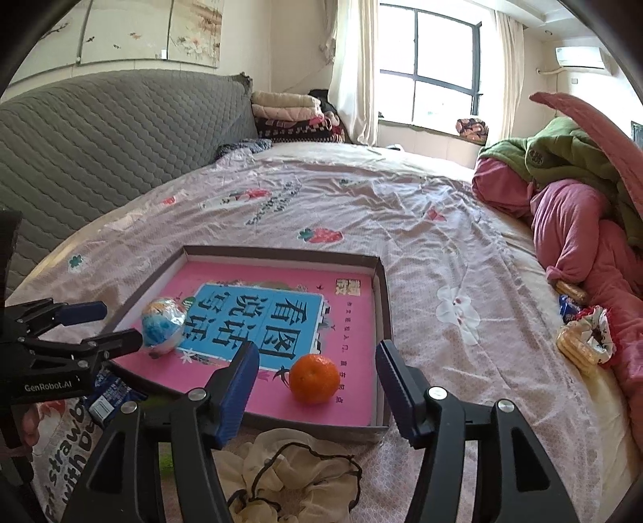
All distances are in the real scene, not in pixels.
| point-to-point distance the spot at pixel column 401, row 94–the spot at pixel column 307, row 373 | 350.1 cm |
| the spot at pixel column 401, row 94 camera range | 238.8 cm |
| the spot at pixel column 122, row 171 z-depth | 60.7 cm |
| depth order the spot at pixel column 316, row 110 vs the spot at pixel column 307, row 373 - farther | the spot at pixel column 316, row 110 |
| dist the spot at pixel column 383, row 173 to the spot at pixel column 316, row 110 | 123.7 cm |
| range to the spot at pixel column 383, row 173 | 73.2 cm |
